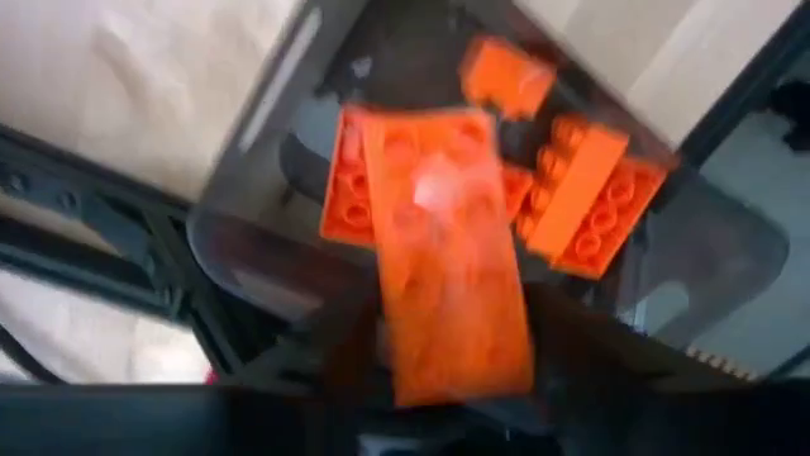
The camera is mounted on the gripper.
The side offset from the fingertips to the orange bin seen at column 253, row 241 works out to 0.07 m to the left.
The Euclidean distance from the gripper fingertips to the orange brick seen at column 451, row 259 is 0.02 m.
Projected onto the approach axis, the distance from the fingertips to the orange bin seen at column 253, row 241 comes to 0.05 m.
